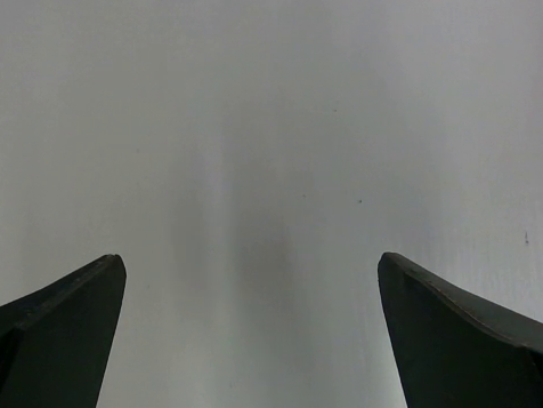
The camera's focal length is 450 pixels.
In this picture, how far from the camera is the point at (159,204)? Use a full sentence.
The range from the camera to the point at (159,204) is 276 millimeters.
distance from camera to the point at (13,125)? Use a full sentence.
From the viewpoint of this photo, the point at (13,125) is 304 millimeters away.
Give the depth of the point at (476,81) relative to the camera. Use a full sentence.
Seen from the camera, the point at (476,81) lies at a depth of 246 millimeters.
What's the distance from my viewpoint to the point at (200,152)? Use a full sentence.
Measured from the camera, the point at (200,152) is 274 millimeters away.
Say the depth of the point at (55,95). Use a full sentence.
The estimated depth of the point at (55,95) from the camera is 299 millimeters.
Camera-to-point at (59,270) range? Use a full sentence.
The point at (59,270) lies at roughly 286 millimeters from the camera.
